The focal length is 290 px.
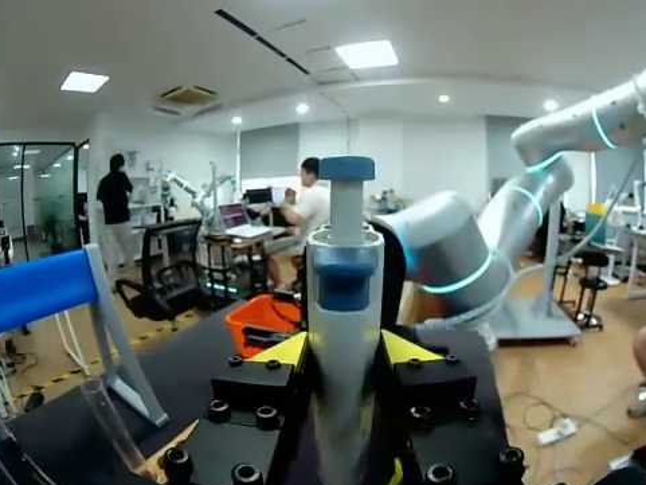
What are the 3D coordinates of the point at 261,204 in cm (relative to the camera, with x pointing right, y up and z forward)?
(-130.5, 78.0, 587.8)

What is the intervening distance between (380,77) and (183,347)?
3810 mm

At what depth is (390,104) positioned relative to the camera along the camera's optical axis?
4.25 meters

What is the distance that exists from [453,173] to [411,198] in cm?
90.5

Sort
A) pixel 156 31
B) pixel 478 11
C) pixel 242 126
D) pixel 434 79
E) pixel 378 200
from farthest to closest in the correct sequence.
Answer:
pixel 242 126
pixel 378 200
pixel 434 79
pixel 156 31
pixel 478 11

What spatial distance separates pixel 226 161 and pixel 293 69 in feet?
11.86

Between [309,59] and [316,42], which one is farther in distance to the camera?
[309,59]

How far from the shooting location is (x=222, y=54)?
2.46m

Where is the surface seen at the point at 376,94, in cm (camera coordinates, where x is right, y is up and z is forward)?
(78.7, 221.9, 382.3)

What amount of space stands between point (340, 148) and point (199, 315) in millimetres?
4171

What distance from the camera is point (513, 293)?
100.70 inches

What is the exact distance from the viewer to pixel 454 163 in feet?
15.20

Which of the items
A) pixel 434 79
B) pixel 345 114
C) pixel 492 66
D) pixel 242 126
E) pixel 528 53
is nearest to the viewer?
pixel 528 53

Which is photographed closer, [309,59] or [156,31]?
[156,31]

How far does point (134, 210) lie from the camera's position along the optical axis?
407.9 cm

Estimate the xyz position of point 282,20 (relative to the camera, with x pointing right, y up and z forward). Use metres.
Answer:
(-0.395, 1.940, 1.939)

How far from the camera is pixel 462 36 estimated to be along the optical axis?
1.99 meters

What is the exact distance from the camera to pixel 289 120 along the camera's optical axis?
17.704 feet

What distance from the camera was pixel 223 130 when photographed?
5.82 metres

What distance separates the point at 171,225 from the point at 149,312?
518 mm

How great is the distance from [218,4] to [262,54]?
1.07 meters

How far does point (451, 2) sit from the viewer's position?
1.47m

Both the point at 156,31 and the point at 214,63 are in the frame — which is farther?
the point at 214,63
